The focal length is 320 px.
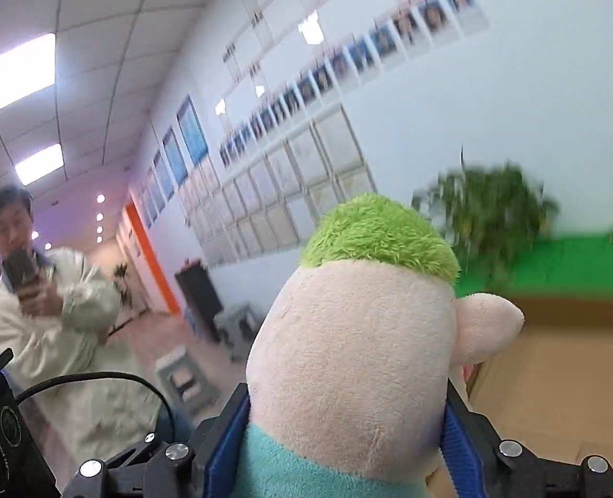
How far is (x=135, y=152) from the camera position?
451.3 cm

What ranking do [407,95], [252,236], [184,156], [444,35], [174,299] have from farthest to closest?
[174,299], [184,156], [252,236], [407,95], [444,35]

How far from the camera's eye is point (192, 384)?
258.8cm

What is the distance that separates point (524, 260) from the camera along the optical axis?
0.93 meters

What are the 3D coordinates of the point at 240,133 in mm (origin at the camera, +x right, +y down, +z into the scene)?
(-511, -879, 2286)

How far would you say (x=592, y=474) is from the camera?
4.4 centimetres

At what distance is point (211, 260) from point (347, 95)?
2790 millimetres

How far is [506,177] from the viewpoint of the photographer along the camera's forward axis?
1033 mm

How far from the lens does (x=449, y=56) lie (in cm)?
102.3

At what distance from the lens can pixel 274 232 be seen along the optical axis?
245.3 cm

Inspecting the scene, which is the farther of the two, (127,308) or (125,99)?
(127,308)

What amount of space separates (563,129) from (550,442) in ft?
3.43

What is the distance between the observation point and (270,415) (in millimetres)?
92

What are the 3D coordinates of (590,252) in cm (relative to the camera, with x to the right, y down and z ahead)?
(91.3, -3.3, 74.4)

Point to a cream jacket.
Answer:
(61,335)

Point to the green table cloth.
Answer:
(577, 264)

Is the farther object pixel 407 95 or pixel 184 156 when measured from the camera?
pixel 184 156

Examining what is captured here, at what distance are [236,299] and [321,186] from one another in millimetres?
2109

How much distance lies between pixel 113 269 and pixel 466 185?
268.58 inches
